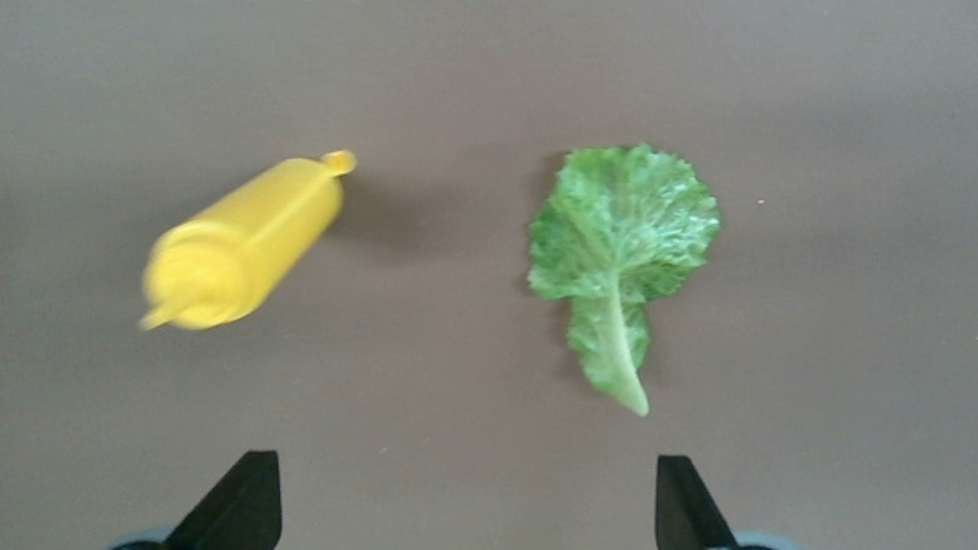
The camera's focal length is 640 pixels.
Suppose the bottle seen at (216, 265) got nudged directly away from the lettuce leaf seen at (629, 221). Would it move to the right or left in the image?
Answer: left
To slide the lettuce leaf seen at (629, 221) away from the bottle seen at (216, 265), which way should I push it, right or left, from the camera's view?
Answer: right
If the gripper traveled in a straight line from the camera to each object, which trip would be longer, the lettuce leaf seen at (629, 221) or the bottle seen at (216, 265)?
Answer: the lettuce leaf
